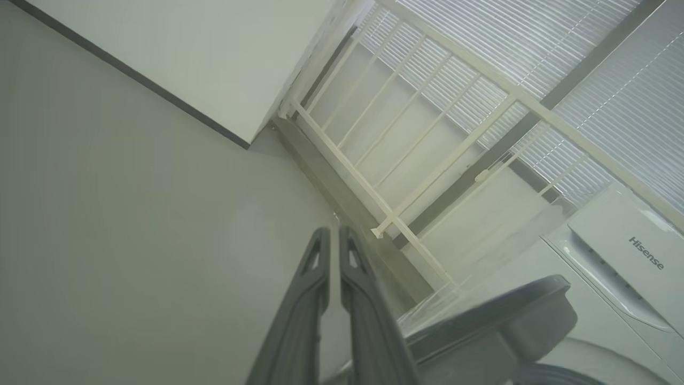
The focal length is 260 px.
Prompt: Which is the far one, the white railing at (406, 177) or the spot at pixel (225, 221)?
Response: The white railing at (406, 177).

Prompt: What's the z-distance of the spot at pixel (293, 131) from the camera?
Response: 1700 mm.

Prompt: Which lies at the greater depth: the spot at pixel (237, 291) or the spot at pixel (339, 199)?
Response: The spot at pixel (339, 199).

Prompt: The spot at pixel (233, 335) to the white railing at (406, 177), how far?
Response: 979 mm.

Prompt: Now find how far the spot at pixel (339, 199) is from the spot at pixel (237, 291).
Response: 804 mm.

